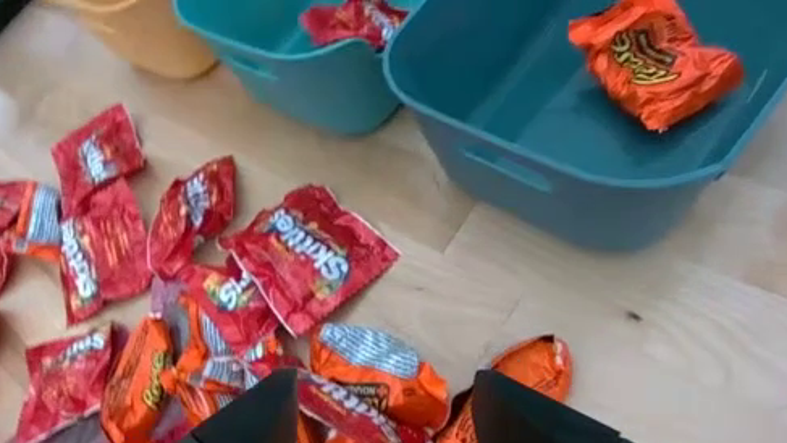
Input: How much should the claw move across and up or down to aim at the orange wrapper near [664, 75]? Answer in inches. A rough figure will do. Leave out the unit. Positive means right and down.
Output: +6, -3
Input: Moving forward 20 inches along where it's aimed, does the hand stay short of the red candy packet near [312, 253]? Answer yes or no.
Output: No.
Input: sideways move needed to align with the blue-teal bin near [453, 80]? Answer in inches. A rough figure will do. Leave out the unit. Positive means right.
Output: +2
Input: How far in front of the tool tip does the blue-teal bin near [453, 80] sit along the gripper's axis, ignoring sideways offset? Answer in inches. A rough figure will do. Leave out the unit.
Output: 8
Input: How much left-right adjustment before the fingers are lined up with the red candy packet near [312, 253]? Answer in inches. A rough figure will do. Leave out the unit. Count right as positive.
Output: -1
Input: Report the distance the orange wrapper near [664, 75] lies ahead of the fingertips along the gripper's heading. Answer in inches. A rough figure will do. Leave out the unit.
Output: 7
